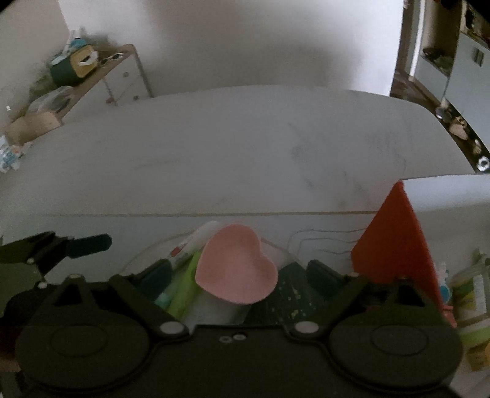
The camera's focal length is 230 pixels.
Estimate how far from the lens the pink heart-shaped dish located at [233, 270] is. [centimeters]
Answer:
Looking through the camera, the pink heart-shaped dish located at [233, 270] is about 17.8 centimeters away.
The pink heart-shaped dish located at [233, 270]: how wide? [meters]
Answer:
The pink heart-shaped dish located at [233, 270] is approximately 0.067 meters in width.
